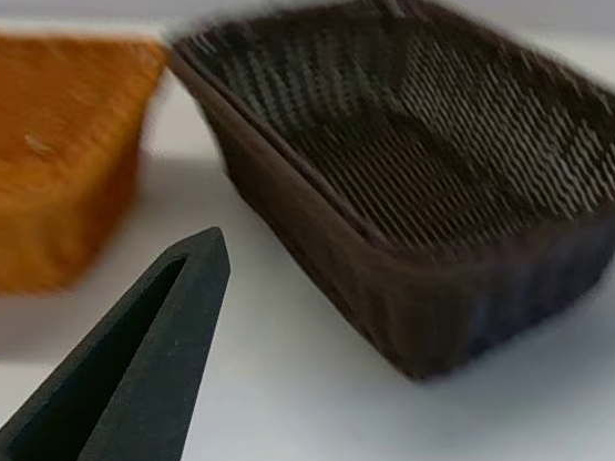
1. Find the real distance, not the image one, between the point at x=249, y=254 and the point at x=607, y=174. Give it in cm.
20.6
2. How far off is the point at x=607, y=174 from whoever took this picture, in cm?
36.3
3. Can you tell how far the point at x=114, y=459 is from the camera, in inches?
3.3
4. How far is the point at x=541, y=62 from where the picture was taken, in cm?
39.9
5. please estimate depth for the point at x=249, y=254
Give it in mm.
427
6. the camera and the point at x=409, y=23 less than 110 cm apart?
yep
